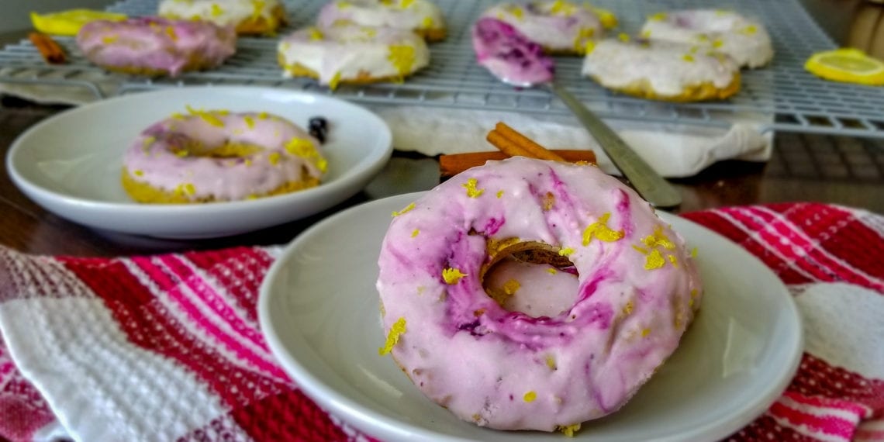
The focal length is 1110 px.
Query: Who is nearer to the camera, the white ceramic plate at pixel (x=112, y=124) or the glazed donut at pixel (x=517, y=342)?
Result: It's the glazed donut.
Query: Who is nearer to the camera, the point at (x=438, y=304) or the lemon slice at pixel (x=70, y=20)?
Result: It's the point at (x=438, y=304).
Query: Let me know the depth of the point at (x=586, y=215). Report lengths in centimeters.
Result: 33.1 centimeters, roughly.
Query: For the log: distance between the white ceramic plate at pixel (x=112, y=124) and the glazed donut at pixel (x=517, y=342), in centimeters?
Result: Estimated: 29.5 centimeters.
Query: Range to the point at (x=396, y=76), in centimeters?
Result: I'd estimate 61.3 centimeters.
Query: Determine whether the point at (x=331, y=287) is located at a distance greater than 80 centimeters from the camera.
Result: no
